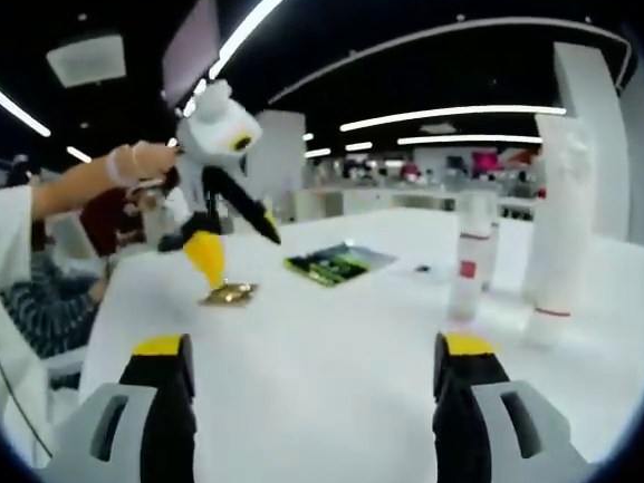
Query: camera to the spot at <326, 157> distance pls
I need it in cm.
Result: Somewhere near 493.4 cm.
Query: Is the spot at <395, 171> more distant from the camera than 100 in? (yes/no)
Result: yes
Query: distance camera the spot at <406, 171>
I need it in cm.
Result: Close to 476.2 cm.
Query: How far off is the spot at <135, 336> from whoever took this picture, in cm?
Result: Around 16.8 cm.
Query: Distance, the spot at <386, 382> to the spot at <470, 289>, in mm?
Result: approx 113 mm
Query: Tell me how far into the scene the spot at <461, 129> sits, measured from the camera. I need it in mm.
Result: 4173 mm or so.
